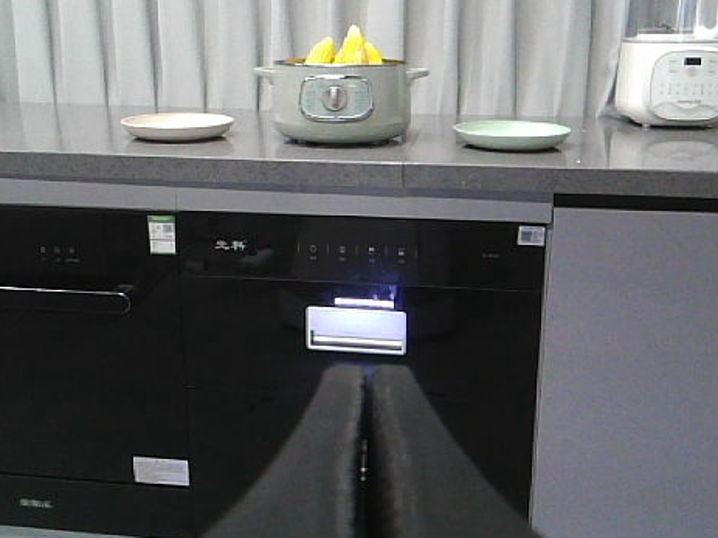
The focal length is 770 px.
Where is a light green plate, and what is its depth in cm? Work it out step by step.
Pixel: (512, 134)
Endpoints: (456, 136), (568, 136)
Apparent size = 568 − 456 = 112 px
Physical size ≈ 17.9 cm
Distance = focal length × physical size / apparent size = 770 × 17.9 / 112 = 123.1 cm
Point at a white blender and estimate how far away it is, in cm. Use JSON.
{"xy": [678, 31], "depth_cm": 152.0}
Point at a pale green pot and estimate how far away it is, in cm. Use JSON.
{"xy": [340, 101], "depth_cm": 123.4}
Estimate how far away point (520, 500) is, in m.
1.305
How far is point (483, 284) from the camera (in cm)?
120.6
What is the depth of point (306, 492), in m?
0.081
